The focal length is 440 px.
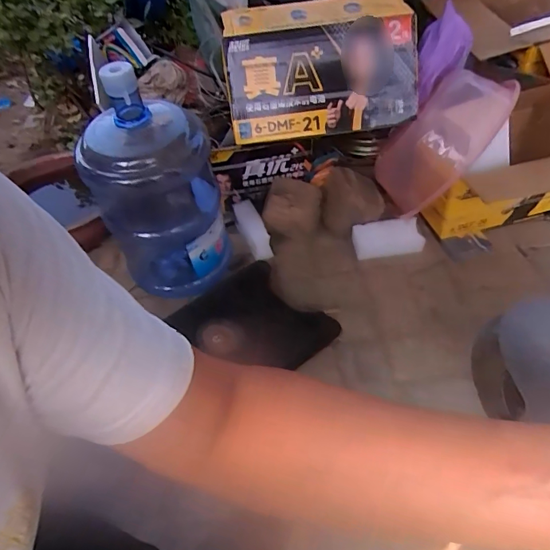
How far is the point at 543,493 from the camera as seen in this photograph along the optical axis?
216 mm

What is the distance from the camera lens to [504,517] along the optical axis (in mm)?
225

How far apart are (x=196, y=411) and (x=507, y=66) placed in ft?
3.988

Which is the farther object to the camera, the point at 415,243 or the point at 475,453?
the point at 415,243

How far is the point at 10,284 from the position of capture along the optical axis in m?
0.205

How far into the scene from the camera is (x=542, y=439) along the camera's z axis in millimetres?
228

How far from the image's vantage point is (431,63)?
1.006 m

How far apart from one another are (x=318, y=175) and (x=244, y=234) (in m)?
0.244

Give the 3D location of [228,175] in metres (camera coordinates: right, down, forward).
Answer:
(-0.122, -0.261, 1.155)

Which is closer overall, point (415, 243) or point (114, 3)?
point (415, 243)

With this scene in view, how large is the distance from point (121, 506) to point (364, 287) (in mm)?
757

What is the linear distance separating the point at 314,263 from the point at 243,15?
562 millimetres

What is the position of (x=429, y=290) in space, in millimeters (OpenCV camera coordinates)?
(344, 35, 981)

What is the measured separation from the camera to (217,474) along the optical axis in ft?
0.970

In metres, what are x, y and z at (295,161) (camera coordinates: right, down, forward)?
(0.054, -0.300, 1.167)

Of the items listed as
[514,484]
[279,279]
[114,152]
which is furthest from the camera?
[279,279]

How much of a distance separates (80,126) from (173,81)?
65.5cm

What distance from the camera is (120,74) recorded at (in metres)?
0.725

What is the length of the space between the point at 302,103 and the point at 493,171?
43.8cm

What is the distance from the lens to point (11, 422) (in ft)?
0.725

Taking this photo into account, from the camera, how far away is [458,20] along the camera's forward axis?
39.97 inches

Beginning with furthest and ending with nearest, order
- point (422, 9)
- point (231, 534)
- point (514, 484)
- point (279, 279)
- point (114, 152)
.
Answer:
point (422, 9), point (279, 279), point (114, 152), point (231, 534), point (514, 484)
